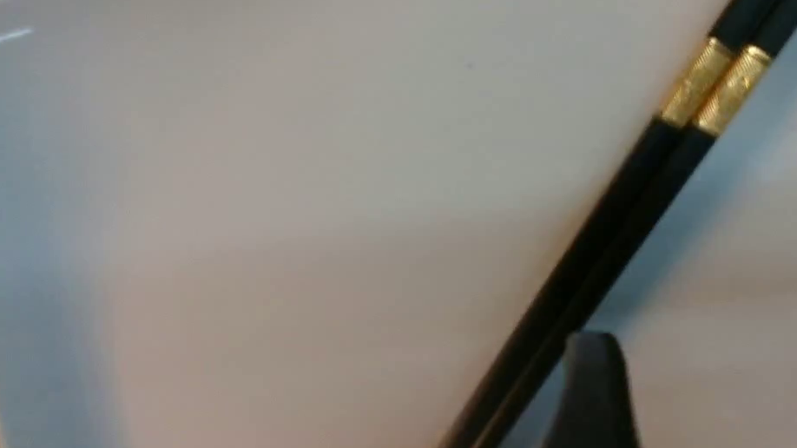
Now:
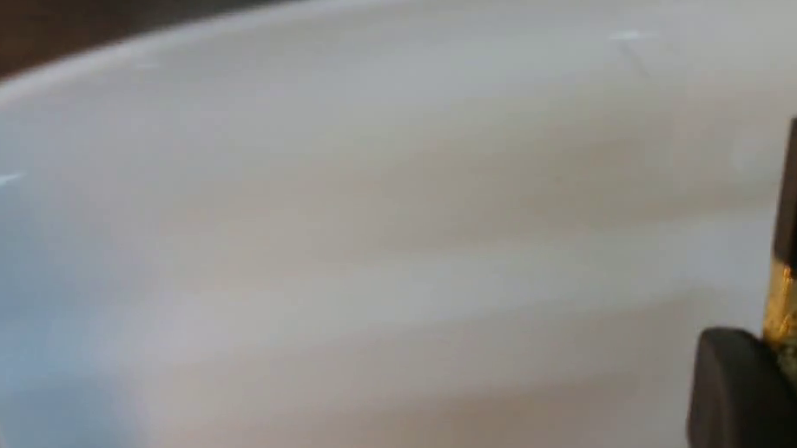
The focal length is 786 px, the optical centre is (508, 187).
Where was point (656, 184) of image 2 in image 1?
[539, 72]
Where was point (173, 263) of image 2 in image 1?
[139, 157]
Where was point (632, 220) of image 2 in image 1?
[521, 106]
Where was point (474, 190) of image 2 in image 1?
[389, 83]
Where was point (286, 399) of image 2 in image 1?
[236, 282]
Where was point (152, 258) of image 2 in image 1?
[121, 152]
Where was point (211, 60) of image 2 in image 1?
out of view
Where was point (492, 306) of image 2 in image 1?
[409, 189]
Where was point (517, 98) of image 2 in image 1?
[420, 0]
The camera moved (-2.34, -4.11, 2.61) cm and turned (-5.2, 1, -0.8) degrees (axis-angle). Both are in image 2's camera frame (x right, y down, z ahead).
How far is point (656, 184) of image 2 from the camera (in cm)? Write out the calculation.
Same point in image 1: (539, 72)
Lens distortion: small
Without the rotation = (539, 72) rotated by (5.2, -1, 0.8) degrees = (528, -2)
Shift in y = -2 - 184 = -186 px
Pixels from centre = -2 - 187 = -189 px
Depth = (focal length * move down - pixels from centre * move ahead) / shift = (786 * (-4.11) - (-189) * 2.61) / (-186) = (-3230.46 - (-493.29)) / (-186) = -2737.17 / (-186) = 14.7 cm
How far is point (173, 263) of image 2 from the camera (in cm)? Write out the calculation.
Same point in image 1: (139, 157)
Lens distortion: small
Without the rotation = (139, 157) rotated by (5.2, -1, 0.8) degrees = (120, 79)
Shift in y = 79 - 263 = -184 px
Pixels from centre = 79 - 187 = -108 px
Depth = (focal length * move down - pixels from centre * move ahead) / shift = (786 * (-4.11) - (-108) * 2.61) / (-184) = (-3230.46 - (-281.88)) / (-184) = -2948.58 / (-184) = 16.0 cm
